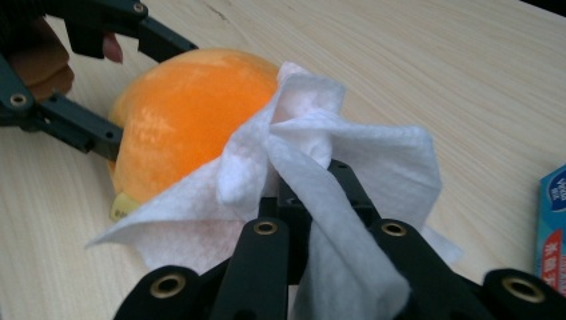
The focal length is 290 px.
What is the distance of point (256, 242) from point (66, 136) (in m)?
0.119

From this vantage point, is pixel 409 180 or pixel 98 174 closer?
pixel 409 180

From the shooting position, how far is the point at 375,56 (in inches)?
12.01

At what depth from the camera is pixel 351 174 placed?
100 millimetres

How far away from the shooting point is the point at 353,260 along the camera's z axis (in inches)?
2.41

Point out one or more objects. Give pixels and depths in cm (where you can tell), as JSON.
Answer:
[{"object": "white tissue", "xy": [347, 160]}, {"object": "toy", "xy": [194, 114], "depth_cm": 12.7}]

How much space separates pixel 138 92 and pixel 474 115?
0.866 feet

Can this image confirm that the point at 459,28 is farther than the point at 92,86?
Yes

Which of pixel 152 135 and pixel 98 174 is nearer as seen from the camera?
pixel 152 135

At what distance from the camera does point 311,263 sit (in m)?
0.071

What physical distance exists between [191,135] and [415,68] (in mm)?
263

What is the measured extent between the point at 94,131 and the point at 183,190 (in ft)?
0.205

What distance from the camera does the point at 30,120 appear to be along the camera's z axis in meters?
0.127

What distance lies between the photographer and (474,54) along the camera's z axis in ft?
1.014

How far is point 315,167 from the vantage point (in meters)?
0.095

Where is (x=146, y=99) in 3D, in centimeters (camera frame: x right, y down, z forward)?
(-6.2, -2.8, 13.2)

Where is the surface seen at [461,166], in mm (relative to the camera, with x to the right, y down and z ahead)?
(136, 5, 220)

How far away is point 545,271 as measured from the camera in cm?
15.4
